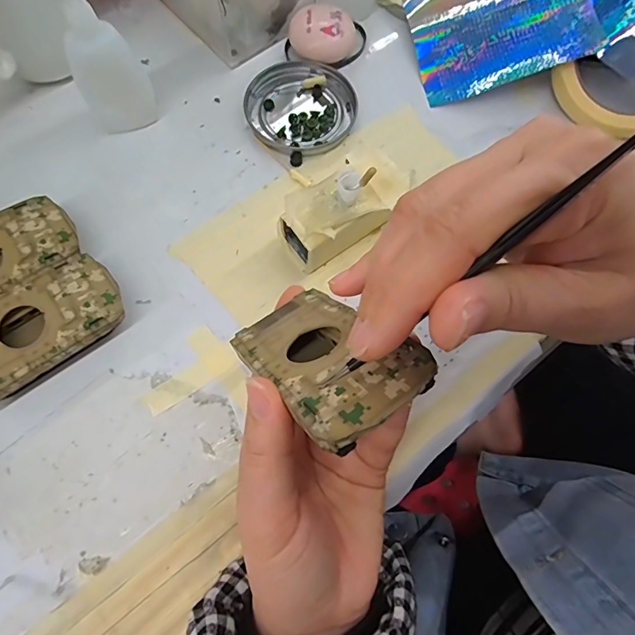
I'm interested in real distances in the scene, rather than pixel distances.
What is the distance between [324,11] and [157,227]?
0.203m

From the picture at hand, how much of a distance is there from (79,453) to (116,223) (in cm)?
14.4

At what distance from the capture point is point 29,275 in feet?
0.818

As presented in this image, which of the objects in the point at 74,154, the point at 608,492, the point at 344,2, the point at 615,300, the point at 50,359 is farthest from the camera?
the point at 344,2

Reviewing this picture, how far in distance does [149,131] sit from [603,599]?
0.387 meters

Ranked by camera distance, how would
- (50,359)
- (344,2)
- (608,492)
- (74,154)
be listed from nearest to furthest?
(50,359) < (608,492) < (74,154) < (344,2)

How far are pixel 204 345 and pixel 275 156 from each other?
0.143 meters

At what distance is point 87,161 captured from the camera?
304 millimetres

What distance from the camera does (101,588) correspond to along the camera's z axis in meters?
0.221

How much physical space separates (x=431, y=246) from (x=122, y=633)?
0.230 metres

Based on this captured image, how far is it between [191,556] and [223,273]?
16.0cm

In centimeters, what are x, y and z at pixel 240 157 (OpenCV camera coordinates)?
(-5.4, -11.2, 30.8)

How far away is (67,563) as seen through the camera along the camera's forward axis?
0.744 feet

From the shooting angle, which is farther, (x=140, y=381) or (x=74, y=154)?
(x=74, y=154)

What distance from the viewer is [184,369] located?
0.848 ft

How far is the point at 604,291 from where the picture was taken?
0.423 feet

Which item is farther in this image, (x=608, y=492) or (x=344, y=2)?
(x=344, y=2)

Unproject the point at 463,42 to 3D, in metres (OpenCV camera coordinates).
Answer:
(0.111, -0.208, 0.332)

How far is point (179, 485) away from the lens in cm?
23.9

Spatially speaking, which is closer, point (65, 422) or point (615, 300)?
point (615, 300)

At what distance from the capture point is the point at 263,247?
0.286 m

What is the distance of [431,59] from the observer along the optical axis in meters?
0.334

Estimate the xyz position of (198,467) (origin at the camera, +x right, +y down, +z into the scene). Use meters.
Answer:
(-0.066, 0.083, 0.241)
